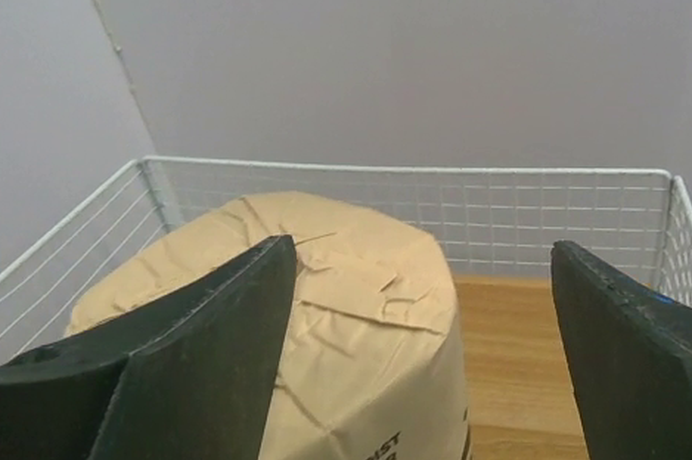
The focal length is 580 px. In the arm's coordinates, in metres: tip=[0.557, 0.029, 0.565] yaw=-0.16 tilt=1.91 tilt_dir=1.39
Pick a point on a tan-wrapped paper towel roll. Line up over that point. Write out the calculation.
Tan-wrapped paper towel roll: at (368, 438)
Where the gripper would land: (425, 290)
Error right in the image ~ -0.015 m
Error up in the image ~ -0.034 m
Image right, in the arm's axes = (cos(yaw), sin(yaw)) = (cos(-0.16), sin(-0.16)) = (0.987, -0.159)
Image up, in the arm's axes = (-sin(yaw), cos(yaw)) = (0.159, 0.987)
Move = error right * image right + error up * image up = -0.015 * (0.987, -0.159) + (-0.034) * (0.159, 0.987) = (-0.020, -0.031) m
New position = tip + move = (0.557, 0.029) + (-0.020, -0.031) = (0.537, -0.002) m
Distance to move = sqrt((-0.020)**2 + (-0.031)**2) = 0.037 m
Lined up before the move (within 0.02 m)? 0.037 >= 0.02, so no
